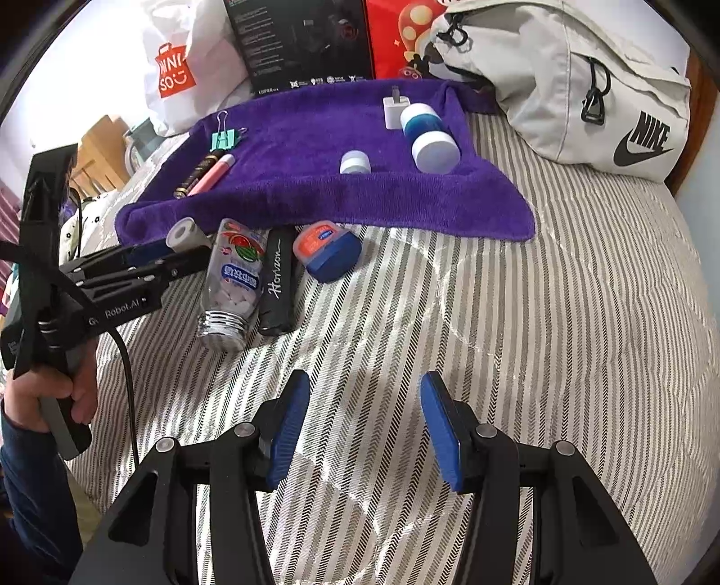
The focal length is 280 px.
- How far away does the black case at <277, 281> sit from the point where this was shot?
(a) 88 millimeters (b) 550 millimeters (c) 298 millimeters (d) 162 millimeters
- d
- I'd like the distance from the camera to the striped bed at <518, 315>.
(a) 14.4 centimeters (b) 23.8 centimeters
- a
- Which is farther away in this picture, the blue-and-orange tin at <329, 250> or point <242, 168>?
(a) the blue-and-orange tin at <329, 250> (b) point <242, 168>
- b
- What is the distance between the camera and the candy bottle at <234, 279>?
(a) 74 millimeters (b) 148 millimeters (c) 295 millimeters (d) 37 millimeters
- b
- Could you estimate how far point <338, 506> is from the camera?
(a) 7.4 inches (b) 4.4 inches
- b
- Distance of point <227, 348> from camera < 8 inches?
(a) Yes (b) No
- a
